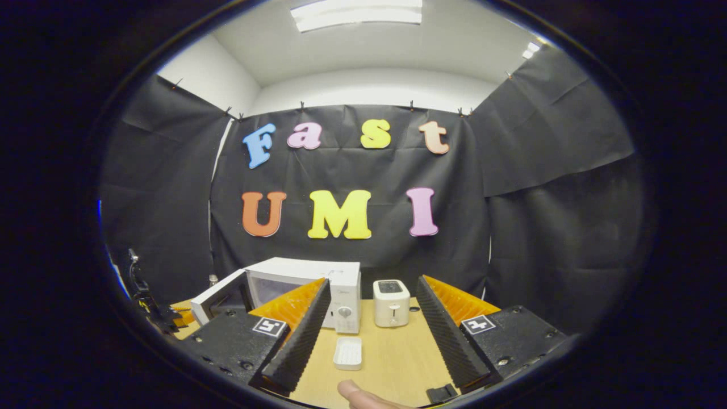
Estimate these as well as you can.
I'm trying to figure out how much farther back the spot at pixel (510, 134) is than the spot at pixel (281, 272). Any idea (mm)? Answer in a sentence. Subtracting the depth of the spot at pixel (281, 272) from that of the spot at pixel (510, 134) gives 125 millimeters.
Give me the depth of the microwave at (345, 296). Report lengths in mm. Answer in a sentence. From the viewpoint of this photo, the microwave at (345, 296) is 494 millimeters away.
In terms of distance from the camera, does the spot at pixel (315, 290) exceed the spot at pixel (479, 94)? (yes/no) No.
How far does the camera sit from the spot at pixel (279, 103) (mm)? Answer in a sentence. From where the picture was taken, the spot at pixel (279, 103) is about 1400 millimeters away.
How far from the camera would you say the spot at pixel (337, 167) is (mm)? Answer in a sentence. The spot at pixel (337, 167) is at a depth of 1059 millimeters.
